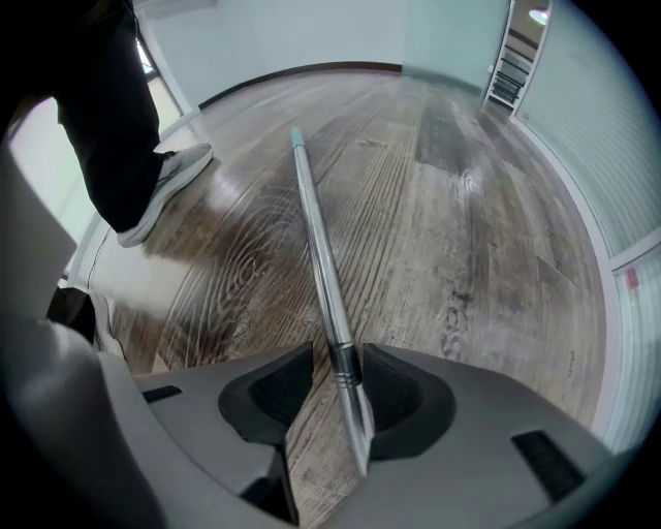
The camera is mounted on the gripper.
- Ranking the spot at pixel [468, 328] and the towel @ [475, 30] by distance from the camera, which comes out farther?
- I don't see any towel in this image.
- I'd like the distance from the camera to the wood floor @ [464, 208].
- 149 mm
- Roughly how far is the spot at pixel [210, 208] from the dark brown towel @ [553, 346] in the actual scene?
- The camera can't see the dark brown towel from here.
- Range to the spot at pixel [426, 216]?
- 148 mm
